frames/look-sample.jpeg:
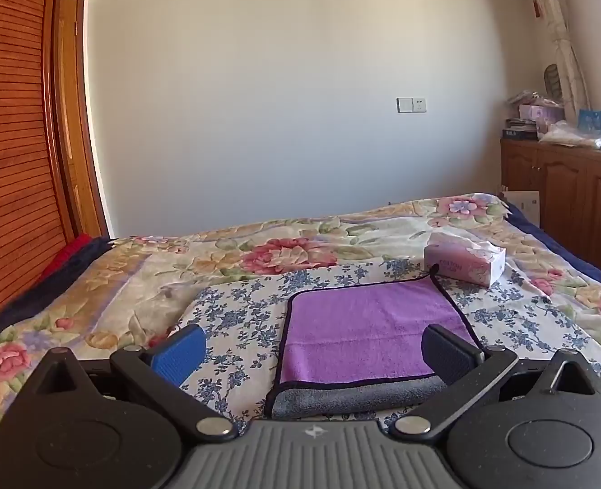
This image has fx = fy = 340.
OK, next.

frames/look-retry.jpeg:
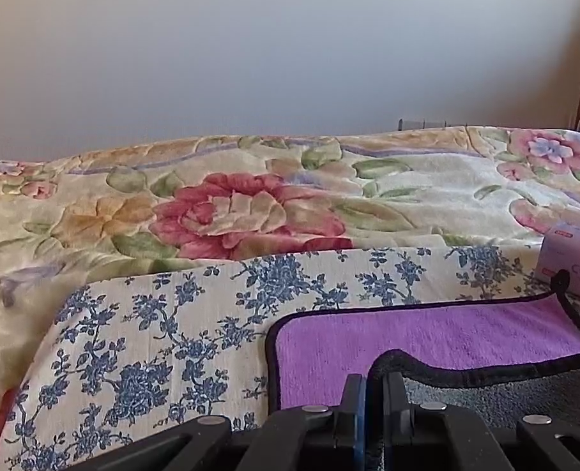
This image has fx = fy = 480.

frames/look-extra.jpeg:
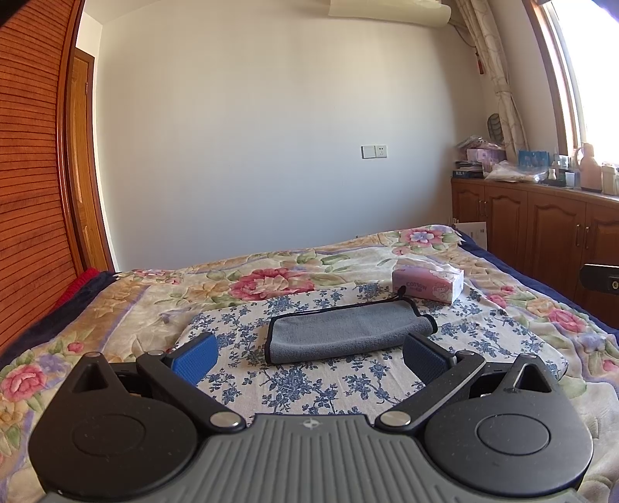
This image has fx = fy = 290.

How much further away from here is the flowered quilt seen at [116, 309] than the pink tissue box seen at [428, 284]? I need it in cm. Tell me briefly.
Around 9cm deeper.
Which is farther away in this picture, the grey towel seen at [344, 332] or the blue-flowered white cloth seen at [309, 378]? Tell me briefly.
Probably the grey towel.
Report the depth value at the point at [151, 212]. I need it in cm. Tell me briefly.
Its depth is about 176cm.
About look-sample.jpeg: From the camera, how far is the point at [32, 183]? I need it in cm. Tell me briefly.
77cm, roughly.
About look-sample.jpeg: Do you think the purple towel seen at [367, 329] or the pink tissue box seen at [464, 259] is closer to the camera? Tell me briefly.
The purple towel, I think.
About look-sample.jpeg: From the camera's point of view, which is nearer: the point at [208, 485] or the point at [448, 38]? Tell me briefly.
It looks like the point at [208, 485] is nearer.
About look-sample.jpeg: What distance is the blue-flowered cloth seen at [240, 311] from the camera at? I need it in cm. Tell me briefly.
64cm from the camera.
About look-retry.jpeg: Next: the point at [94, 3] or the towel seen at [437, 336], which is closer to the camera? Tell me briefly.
The towel seen at [437, 336] is nearer the lens.
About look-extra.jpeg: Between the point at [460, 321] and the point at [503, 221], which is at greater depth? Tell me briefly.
It would be the point at [503, 221].
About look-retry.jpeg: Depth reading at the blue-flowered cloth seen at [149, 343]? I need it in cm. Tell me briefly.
The depth is 40cm.
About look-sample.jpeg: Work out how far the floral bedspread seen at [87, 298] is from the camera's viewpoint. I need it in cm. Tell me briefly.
Approximately 71cm.
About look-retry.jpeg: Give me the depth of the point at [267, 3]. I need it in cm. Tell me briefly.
Its depth is about 147cm.
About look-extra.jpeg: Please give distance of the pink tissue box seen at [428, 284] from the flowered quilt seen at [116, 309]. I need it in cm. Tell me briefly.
Looks like 86cm.
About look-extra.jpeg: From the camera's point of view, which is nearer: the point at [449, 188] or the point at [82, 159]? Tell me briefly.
The point at [82, 159] is nearer the lens.
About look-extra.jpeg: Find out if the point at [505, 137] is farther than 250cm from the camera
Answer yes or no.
No.
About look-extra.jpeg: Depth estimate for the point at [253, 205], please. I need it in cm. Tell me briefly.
That's 184cm.
